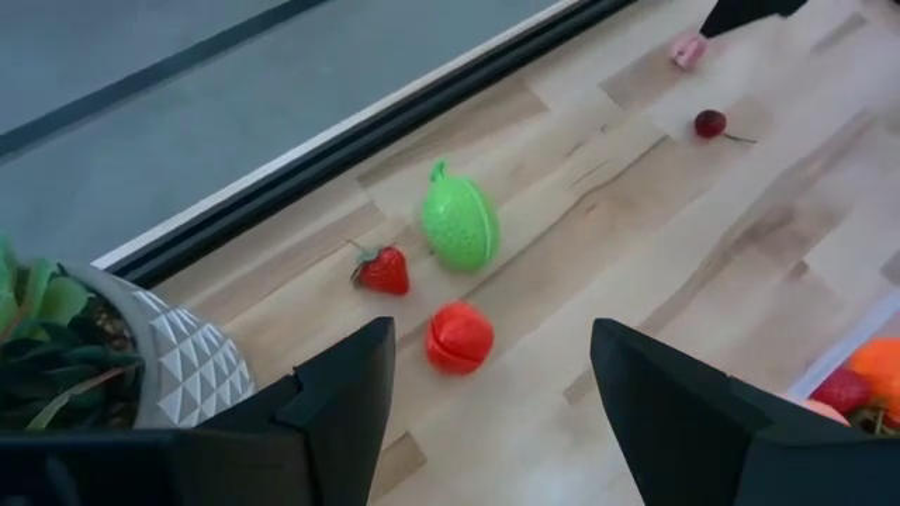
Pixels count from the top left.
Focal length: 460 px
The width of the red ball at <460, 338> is 44 mm.
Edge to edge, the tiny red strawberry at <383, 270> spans 34 mm.
